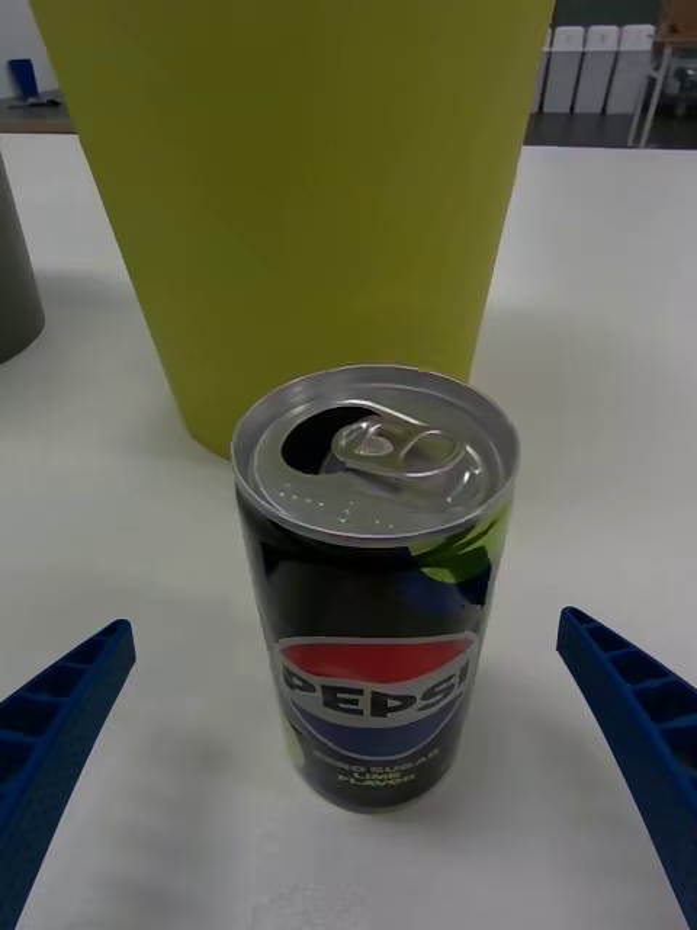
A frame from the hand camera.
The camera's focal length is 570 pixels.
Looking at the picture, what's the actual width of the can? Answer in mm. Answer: roughly 47 millimeters
